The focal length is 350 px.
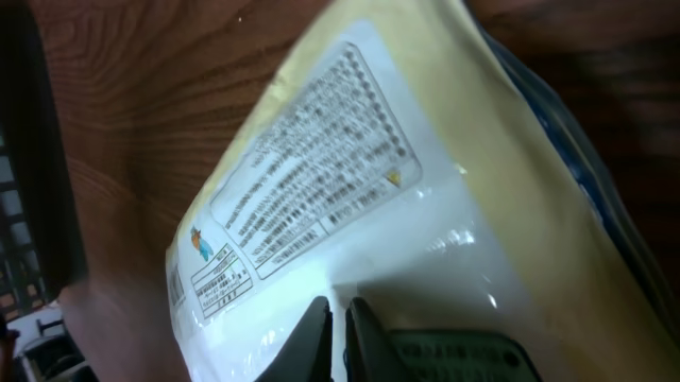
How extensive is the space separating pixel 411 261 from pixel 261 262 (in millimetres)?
64

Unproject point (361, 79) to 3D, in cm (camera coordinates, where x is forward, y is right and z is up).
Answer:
(10.4, 0.8, 3.3)

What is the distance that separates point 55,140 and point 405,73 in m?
0.419

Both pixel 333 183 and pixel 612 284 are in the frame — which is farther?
pixel 333 183

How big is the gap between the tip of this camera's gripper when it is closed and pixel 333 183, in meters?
0.041

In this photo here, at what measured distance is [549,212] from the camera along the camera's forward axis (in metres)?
0.079

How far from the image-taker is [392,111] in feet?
0.324

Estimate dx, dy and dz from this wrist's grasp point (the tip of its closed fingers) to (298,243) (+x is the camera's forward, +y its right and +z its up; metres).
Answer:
(0.031, -0.014, 0.015)

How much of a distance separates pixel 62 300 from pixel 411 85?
777 mm

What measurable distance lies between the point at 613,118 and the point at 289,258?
0.104 metres

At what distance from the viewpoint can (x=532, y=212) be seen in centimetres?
8.1

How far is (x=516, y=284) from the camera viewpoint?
3.39 inches

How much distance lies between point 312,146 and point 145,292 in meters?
0.257

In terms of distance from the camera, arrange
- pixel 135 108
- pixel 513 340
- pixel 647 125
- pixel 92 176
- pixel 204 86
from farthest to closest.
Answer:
pixel 92 176, pixel 135 108, pixel 204 86, pixel 513 340, pixel 647 125

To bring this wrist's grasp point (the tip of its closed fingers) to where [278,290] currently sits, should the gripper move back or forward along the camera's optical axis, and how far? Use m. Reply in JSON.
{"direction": "forward", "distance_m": 0.039}

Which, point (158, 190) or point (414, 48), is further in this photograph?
point (158, 190)

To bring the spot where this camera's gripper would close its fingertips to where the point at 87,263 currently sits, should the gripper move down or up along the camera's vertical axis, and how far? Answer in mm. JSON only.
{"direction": "down", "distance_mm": 56}

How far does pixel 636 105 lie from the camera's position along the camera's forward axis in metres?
0.066

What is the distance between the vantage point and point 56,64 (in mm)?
317

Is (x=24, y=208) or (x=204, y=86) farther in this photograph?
(x=24, y=208)

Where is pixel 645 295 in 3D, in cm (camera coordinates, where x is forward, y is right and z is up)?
(7.5, 6.8, -2.3)

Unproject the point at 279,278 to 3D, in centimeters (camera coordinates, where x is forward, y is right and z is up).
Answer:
(13.4, -2.2, -3.5)

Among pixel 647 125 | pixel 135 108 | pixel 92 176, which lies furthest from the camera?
pixel 92 176

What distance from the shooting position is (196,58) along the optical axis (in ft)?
0.533

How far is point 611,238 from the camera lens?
0.076m

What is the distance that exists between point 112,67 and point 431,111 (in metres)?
0.235

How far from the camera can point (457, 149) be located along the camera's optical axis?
0.294ft
